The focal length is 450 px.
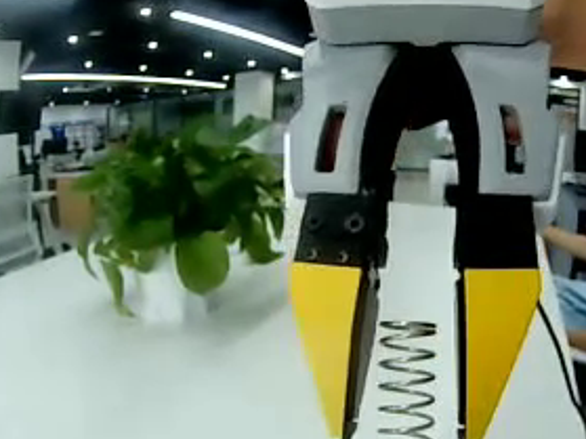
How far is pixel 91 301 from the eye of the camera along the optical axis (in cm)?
76.4

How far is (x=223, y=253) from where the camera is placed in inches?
23.77

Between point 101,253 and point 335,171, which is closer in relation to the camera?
point 335,171

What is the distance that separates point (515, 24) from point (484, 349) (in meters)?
0.102

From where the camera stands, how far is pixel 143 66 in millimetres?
6089

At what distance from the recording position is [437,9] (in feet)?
0.407

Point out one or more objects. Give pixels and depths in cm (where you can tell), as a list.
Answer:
- potted plant (175, 211): 58.6 cm
- spring (404, 387)

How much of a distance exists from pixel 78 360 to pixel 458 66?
59.1 centimetres

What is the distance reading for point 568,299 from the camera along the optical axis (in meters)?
0.960

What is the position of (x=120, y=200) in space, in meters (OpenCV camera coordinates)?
(-0.246, -0.034, 0.601)

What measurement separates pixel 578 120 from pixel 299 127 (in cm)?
619.8

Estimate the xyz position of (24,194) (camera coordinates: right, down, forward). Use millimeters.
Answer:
(-1906, -253, 2719)

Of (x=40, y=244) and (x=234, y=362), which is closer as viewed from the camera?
(x=234, y=362)

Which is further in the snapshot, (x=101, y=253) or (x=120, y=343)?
(x=101, y=253)

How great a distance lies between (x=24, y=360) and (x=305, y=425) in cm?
43.4

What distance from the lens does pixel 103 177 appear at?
0.669 m

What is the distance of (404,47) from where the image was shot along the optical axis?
14.4cm

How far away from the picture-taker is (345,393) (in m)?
0.111
